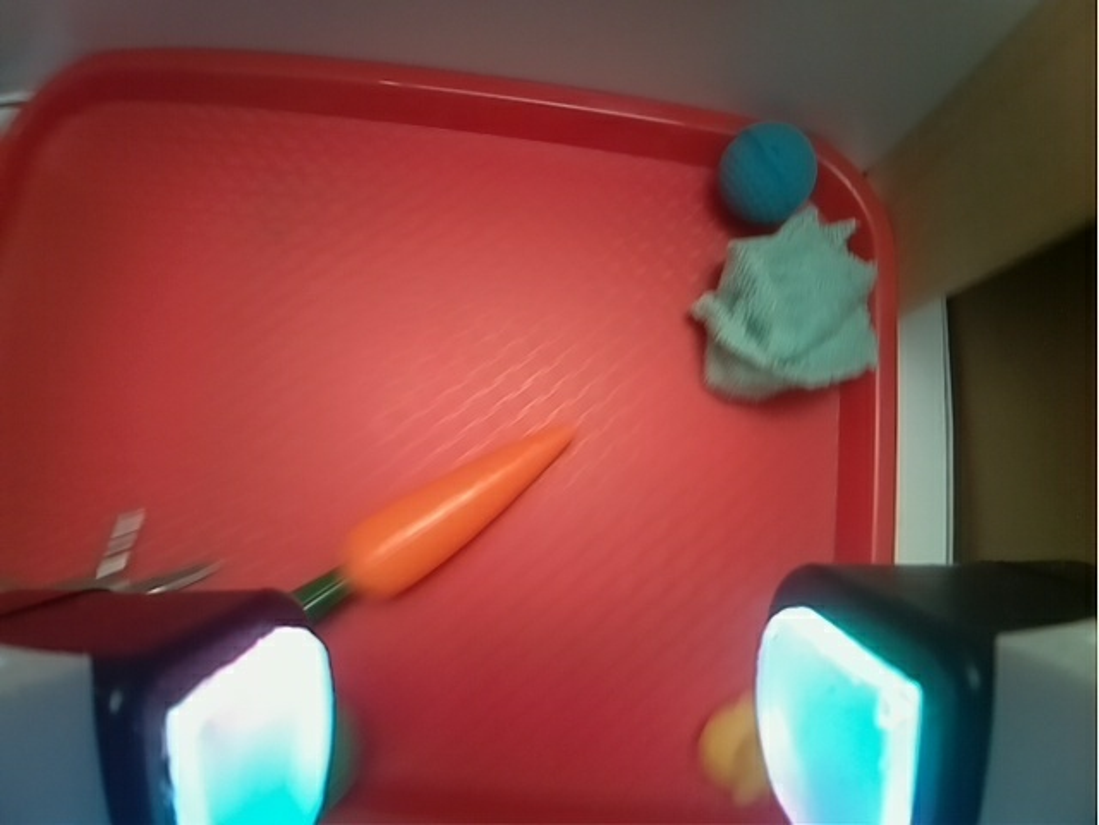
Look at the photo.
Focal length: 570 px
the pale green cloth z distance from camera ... 21.9 centimetres
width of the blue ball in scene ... 3.8 centimetres
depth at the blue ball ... 21.6 centimetres
